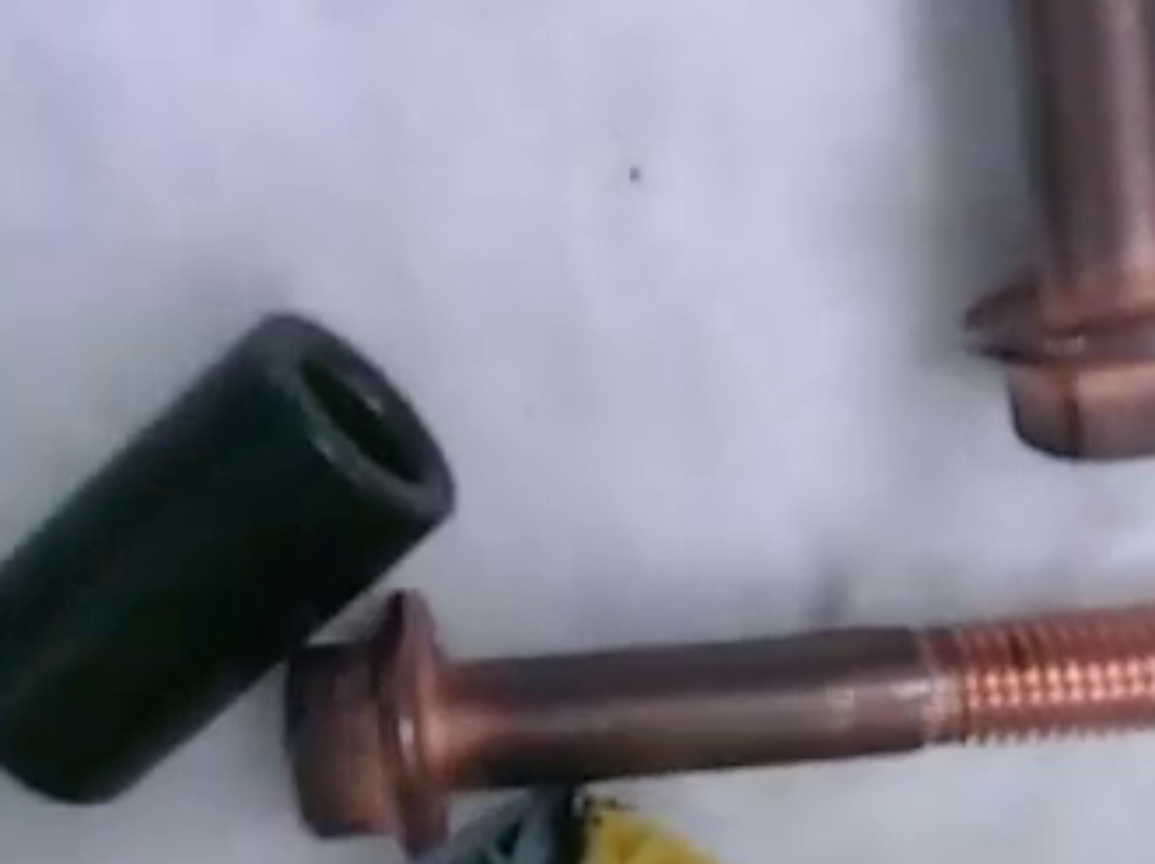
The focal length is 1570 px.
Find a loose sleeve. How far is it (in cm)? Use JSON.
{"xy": [190, 561], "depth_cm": 10.6}
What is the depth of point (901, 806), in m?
0.13
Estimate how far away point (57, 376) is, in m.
0.12
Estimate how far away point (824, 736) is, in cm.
11.9
